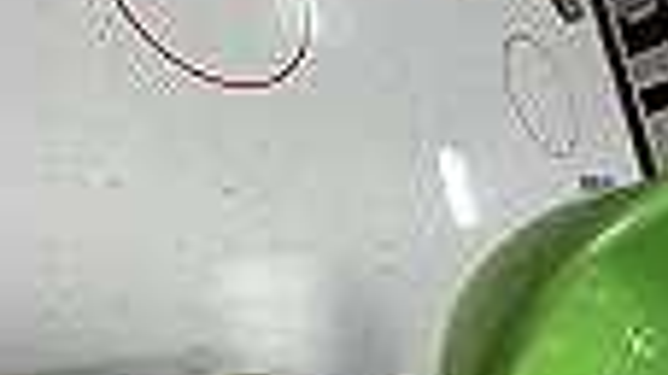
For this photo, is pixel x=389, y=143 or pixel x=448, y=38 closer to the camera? pixel x=389, y=143
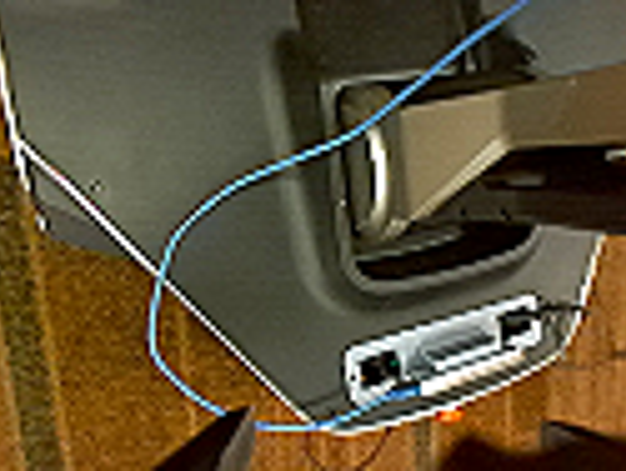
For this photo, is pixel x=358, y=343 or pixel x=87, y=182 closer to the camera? pixel x=87, y=182
